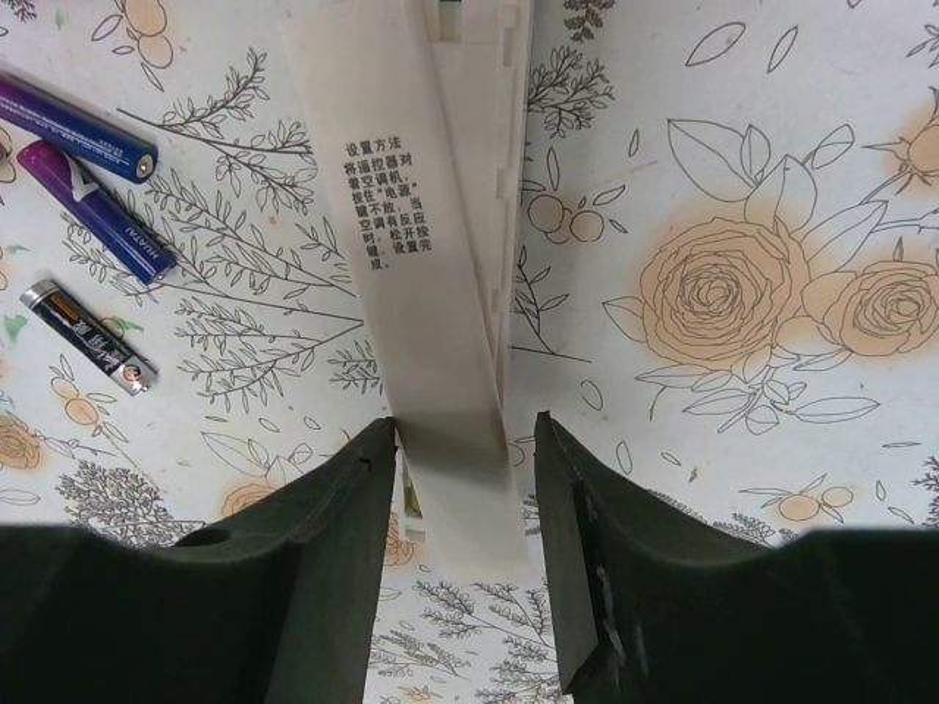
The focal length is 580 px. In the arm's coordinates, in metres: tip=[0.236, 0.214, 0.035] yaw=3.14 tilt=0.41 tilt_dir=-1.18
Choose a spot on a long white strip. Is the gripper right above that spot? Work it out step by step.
Long white strip: at (360, 52)
Going straight down, the gripper lands at: (464, 432)
Error right in the image ≈ -0.017 m
Error up in the image ≈ 0.087 m
Image right, in the arm's axes = (cos(yaw), sin(yaw)) = (cos(3.14), sin(3.14)) = (-1.000, 0.002)
Image up, in the arm's axes = (-sin(yaw), cos(yaw)) = (-0.002, -1.000)
Move = error right × image right + error up × image up = -0.017 × (-1.000, 0.002) + 0.087 × (-0.002, -1.000) = (0.017, -0.087) m
Target = tip + move = (0.236, 0.214) + (0.017, -0.087) = (0.253, 0.127) m
Length of the move = √(0.017² + (-0.087)²) = 0.089 m
Lined up (within 0.02 m)? 0.089 ≥ 0.02, so no
